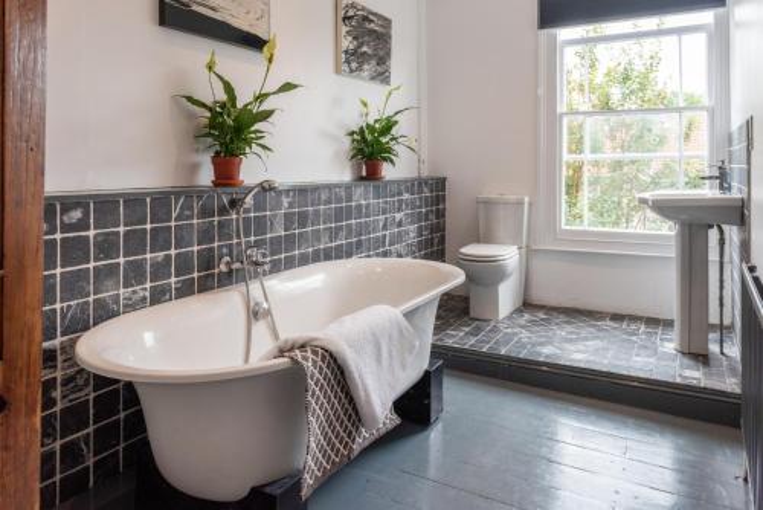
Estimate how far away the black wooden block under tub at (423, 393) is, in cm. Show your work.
Endpoints: (443, 362), (398, 416)
Actual size ≈ 31.2 cm
Size in the image = √((443 − 398)² + (416 − 362)²) = 70 px
Focal length ≈ 560 px
Distance from the camera = focal length × actual size / size in the image = 560 × 31.2 / 70 = 249.6 cm
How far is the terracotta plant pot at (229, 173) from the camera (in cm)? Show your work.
Endpoints: (211, 160), (242, 160)
Actual size ≈ 13.4 cm
Size in the image = 242 − 211 = 31 px
Distance from the camera = focal length × actual size / size in the image = 560 × 13.4 / 31 = 242.1 cm
